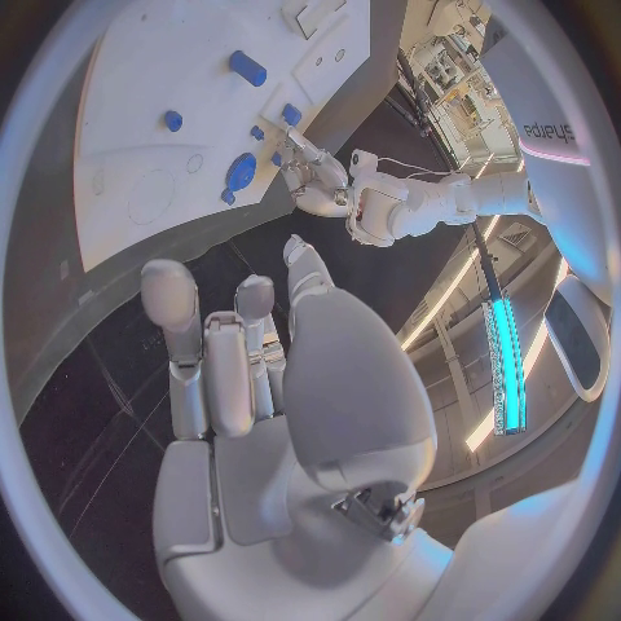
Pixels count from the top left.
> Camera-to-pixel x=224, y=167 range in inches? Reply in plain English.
It's 8.4 inches away.
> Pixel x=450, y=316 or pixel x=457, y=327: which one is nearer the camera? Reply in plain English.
Pixel x=457, y=327, by the look of it.
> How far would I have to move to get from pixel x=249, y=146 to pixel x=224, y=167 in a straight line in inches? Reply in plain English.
My estimate is 2.0 inches.
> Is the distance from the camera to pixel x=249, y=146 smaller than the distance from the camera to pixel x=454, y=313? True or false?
true
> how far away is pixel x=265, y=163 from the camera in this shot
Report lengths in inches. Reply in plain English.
12.0 inches from the camera.
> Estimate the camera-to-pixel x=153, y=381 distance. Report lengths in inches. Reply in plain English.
The camera is 19.7 inches from pixel x=153, y=381.
